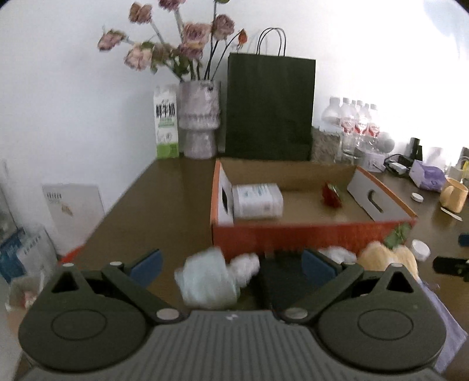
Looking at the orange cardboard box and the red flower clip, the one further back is the red flower clip.
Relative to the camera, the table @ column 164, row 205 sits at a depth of 42.4cm.
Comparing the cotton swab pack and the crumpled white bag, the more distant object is the cotton swab pack.
